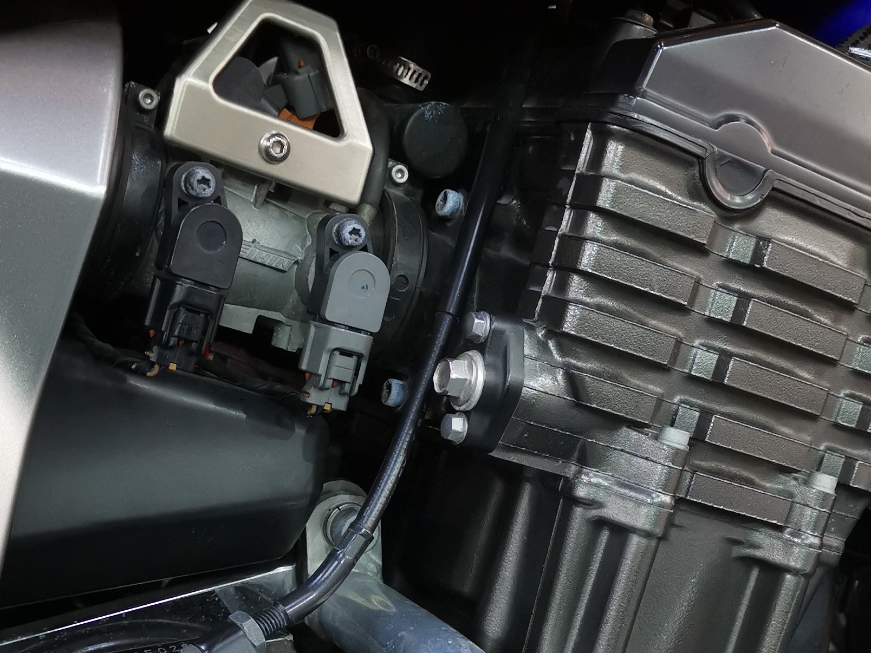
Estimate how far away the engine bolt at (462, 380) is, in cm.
52.0
